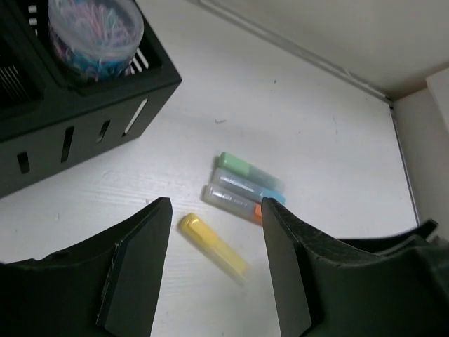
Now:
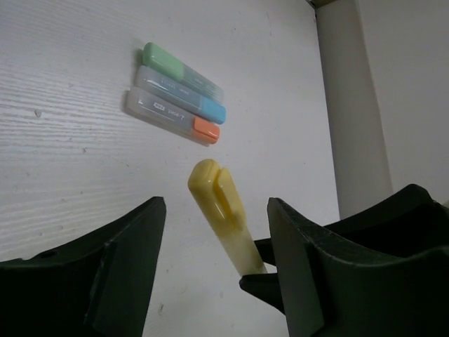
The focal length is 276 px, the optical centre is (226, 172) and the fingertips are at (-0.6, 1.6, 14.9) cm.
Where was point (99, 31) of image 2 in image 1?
[192, 147]
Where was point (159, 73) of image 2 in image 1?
[229, 172]
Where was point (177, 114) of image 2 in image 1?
[241, 203]
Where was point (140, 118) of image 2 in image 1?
[213, 205]
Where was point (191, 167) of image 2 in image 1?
[251, 245]
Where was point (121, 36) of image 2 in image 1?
[205, 149]
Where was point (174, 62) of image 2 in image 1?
[242, 164]
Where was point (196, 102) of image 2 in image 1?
[258, 193]
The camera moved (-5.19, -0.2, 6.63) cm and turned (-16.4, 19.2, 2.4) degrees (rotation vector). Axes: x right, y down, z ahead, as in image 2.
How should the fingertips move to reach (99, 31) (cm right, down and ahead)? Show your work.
In image 1: (192, 147)
Lens distortion: small, but the shift is too small to rely on once the turn is undone
Depth ≈ 24.0 cm
Right of the camera ≈ -11.2 cm
Down from the camera ≈ -12.4 cm
From the fingertips = (right, down, depth) - fingertips = (-11.2, -12.4, 24.0) - (-0.6, 1.6, 14.9) = (-10.6, -14.0, 9.1) cm
Between the fingers? no
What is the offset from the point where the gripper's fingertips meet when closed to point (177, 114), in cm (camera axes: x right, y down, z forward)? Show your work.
In image 1: (241, 203)
Lens distortion: small
With the camera's turn undone = (241, 203) rotated by (16.4, -19.2, -2.4) degrees = (145, 124)
Parallax in x = 145 - 177 = -32 px
Pixels from centre = 145 - 226 = -81 px
Depth = (focal length · move right - pixels from centre · move ahead) / parallax = (276 · (-5.19) - (-81) · 6.63) / (-32) = (-1432.44 - (-537.03)) / (-32) = -895.41 / (-32) = 28.0 cm
Right of the camera = (x - centre x) · depth / focal length = (177 - 226) · 28.0 / 276 = -5.0 cm
Down from the camera = (y - centre y) · depth / focal length = (114 - 172) · 28.0 / 276 = -5.9 cm
From the fingertips = (right, down, depth) - fingertips = (-5.0, -5.9, 28.0) - (-0.6, 1.6, 14.9) = (-4.4, -7.5, 13.1) cm
Between the fingers? no
